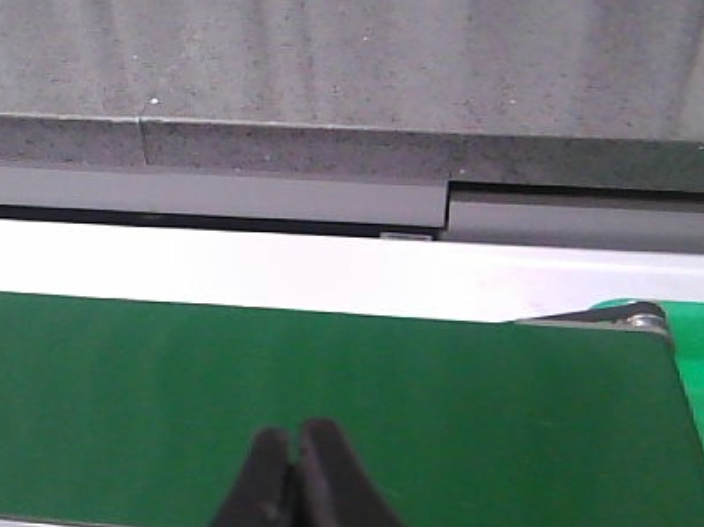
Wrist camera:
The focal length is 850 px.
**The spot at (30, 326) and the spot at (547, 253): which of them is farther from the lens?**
The spot at (547, 253) lies farther out.

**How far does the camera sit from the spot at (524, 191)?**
That's 629 millimetres.

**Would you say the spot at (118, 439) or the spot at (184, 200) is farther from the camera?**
The spot at (184, 200) is the farther one.

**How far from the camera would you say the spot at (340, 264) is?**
About 623 millimetres.

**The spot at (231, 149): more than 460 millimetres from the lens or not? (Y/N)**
Y

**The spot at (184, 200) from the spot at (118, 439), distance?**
About 289 millimetres apart.

